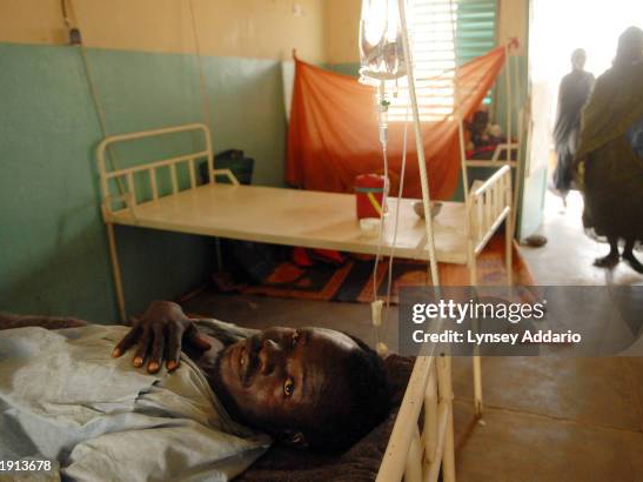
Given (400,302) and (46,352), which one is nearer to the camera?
(46,352)

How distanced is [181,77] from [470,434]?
2.47 m

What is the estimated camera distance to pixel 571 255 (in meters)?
3.60

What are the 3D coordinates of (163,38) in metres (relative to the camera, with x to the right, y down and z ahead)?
(-0.89, -1.15, 2.81)

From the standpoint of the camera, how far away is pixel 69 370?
104cm

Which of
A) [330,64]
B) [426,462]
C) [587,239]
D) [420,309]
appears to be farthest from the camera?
[330,64]

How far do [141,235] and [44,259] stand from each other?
593 millimetres

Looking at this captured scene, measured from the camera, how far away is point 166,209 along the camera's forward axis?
2.62m

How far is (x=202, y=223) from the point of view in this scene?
2.36 metres

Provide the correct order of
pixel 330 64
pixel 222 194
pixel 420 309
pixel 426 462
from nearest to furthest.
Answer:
pixel 426 462 < pixel 420 309 < pixel 222 194 < pixel 330 64

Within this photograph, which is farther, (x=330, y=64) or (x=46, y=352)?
(x=330, y=64)

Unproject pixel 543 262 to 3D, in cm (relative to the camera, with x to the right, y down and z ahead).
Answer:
(159, 16, 349)

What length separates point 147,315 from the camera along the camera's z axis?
4.08ft

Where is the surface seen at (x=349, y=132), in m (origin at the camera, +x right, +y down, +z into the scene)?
(0.22, -0.83, 3.74)

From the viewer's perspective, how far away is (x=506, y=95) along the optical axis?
3.99 m

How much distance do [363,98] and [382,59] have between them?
2.46 m

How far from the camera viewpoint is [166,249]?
2995mm

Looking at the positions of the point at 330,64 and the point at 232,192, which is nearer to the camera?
the point at 232,192

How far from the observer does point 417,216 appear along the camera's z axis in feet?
7.71

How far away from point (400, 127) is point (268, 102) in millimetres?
1031

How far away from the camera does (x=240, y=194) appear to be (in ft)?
9.80

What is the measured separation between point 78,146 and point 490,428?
222cm

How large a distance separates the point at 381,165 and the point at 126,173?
1916 mm
